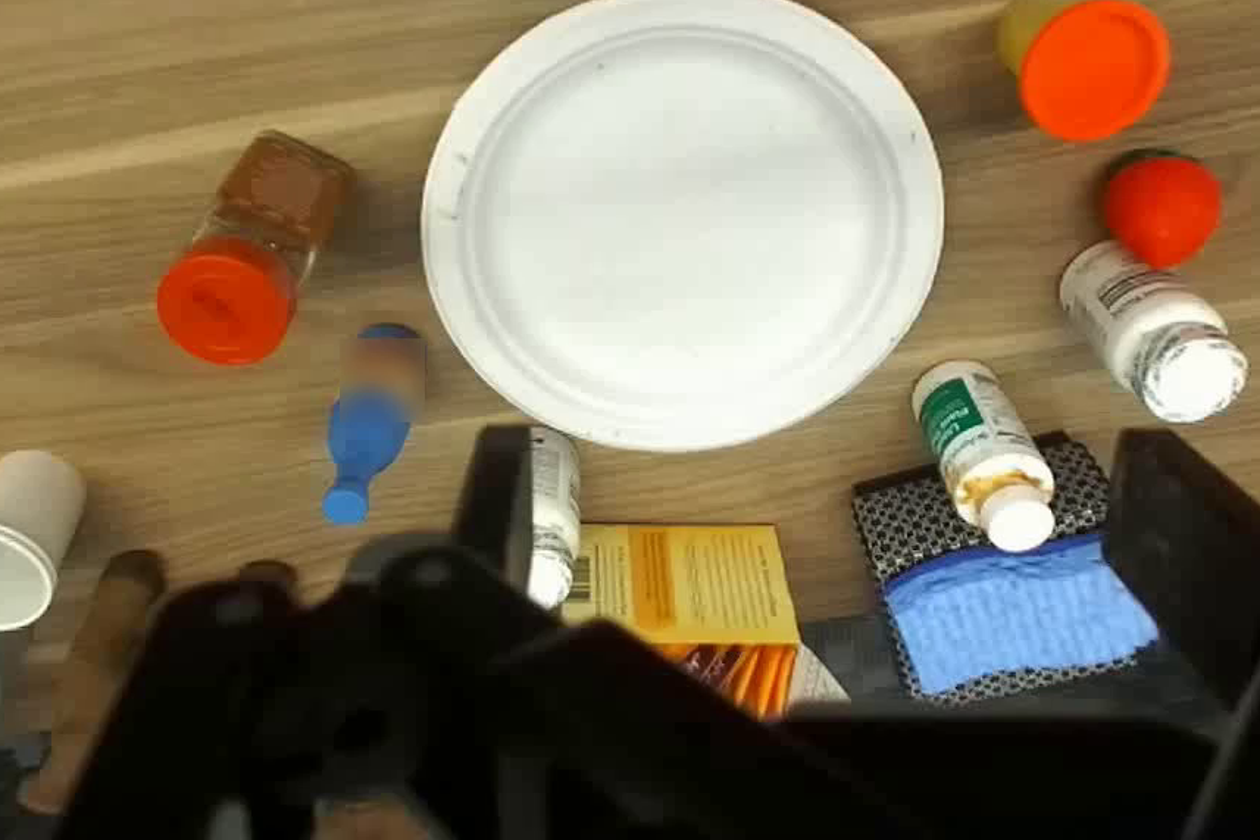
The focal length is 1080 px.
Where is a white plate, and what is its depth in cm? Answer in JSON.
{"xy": [684, 205], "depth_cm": 46.7}
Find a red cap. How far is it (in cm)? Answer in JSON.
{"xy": [227, 290], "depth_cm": 36.0}
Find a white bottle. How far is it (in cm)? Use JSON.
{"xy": [1154, 330], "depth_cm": 42.8}
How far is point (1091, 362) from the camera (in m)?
0.518
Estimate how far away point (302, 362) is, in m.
0.503
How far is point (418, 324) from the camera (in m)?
0.494
